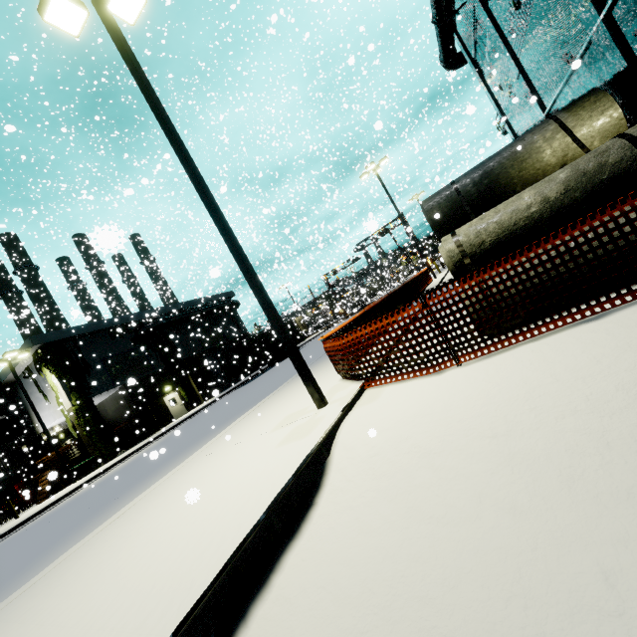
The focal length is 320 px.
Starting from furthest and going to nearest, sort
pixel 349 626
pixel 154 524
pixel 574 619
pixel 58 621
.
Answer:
pixel 154 524
pixel 58 621
pixel 349 626
pixel 574 619

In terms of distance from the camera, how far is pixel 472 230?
5461 millimetres

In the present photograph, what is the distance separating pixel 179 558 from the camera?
10.9ft

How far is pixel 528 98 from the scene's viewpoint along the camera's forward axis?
1647cm

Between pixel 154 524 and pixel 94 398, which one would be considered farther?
pixel 94 398

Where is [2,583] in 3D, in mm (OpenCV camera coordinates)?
(-7407, 6217, 7465)

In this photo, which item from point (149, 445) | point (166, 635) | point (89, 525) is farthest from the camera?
point (149, 445)

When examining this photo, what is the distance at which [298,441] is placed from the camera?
16.1 feet

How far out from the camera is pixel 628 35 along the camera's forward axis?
8.45 metres

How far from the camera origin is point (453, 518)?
2543mm

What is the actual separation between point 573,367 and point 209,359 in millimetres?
36206

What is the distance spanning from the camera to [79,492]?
17.6 m

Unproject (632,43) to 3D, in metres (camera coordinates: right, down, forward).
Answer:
(8.34, -7.31, 8.46)

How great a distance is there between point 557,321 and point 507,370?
1079 mm

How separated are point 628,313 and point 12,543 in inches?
789

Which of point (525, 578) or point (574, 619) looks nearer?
point (574, 619)

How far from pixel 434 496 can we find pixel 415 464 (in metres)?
0.44

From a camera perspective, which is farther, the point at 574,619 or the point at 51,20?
the point at 51,20

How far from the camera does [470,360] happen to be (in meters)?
4.76

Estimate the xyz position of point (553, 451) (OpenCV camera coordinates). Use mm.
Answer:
(1814, 1024, 2455)

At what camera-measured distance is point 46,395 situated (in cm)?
2572

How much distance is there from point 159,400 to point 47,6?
28.1 meters

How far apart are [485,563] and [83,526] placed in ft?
35.7
